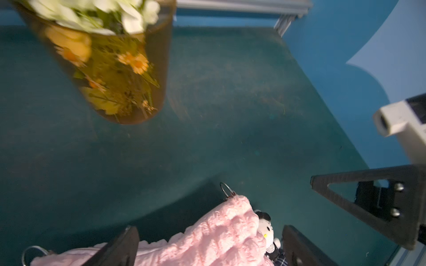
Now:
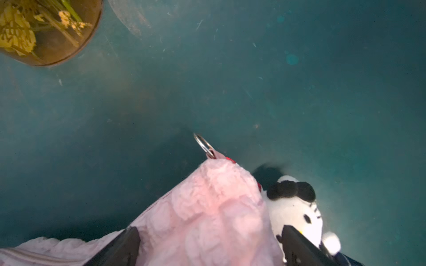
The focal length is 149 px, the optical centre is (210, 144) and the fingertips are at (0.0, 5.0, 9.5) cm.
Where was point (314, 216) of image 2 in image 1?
[270, 228]
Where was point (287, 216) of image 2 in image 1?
[260, 226]
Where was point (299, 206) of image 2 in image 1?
[265, 223]
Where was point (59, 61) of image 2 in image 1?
[130, 123]
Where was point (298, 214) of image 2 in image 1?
[264, 226]
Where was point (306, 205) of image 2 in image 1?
[267, 222]
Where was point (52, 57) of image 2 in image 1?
[127, 120]
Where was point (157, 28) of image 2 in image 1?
[194, 120]
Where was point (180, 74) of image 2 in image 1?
[205, 148]
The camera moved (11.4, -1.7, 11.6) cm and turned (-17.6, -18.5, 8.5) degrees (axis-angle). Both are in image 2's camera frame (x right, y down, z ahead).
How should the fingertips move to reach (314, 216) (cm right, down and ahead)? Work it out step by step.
In image 1: (270, 228)
Lens distortion: small, but non-square pixels can throw off triangulation
Estimated depth: about 11.4 cm
Right of the camera: about 8.0 cm
Down from the camera: about 5.2 cm
From the fingertips = (right, down, depth) - fingertips = (8.0, 5.2, 11.4) - (0.0, 5.0, 9.5) = (8.0, 0.2, 1.9) cm
Would the fingertips close on that exact spot? no
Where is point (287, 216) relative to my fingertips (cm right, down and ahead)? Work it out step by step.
In image 1: (260, 226)
Lens distortion: small, but non-square pixels can throw off triangulation
Estimated depth: about 11.6 cm
Right of the camera: about 6.1 cm
Down from the camera: about 5.2 cm
From the fingertips = (right, down, depth) - fingertips = (6.1, 5.2, 11.6) - (0.0, 5.0, 9.5) = (6.1, 0.2, 2.1) cm
Would the fingertips close on that exact spot? no
